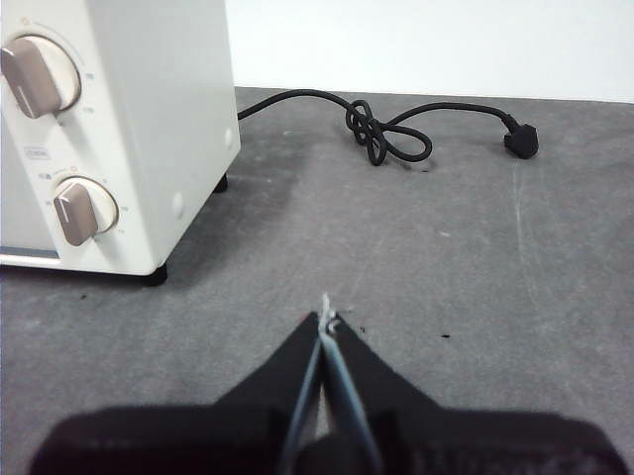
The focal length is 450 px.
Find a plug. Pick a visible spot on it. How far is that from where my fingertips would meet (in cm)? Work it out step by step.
Where the fingertips would meet: at (324, 322), depth ≈ 13.4 cm
Plug: at (522, 142), depth ≈ 50.4 cm
Forward = object depth − fingertip depth = 50.4 − 13.4 = 37.0 cm
Right of the fingertips ≈ 22.2 cm
Down from the fingertips ≈ -13.1 cm
Total distance = √(forward² + right² + down²) = √(37.0² + 22.2² + (-13.1)²) = 45.1 cm
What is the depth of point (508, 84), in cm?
70.3
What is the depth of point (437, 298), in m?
0.317
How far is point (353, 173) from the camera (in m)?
0.484
